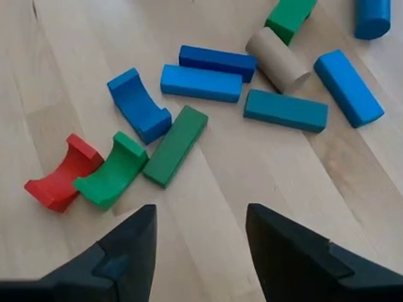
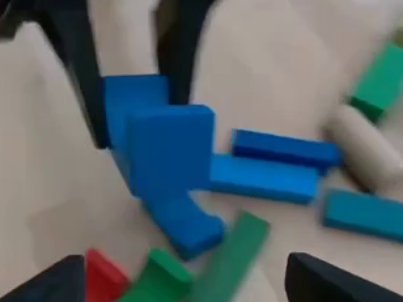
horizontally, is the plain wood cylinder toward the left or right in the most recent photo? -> right
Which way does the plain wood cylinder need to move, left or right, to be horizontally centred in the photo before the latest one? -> left
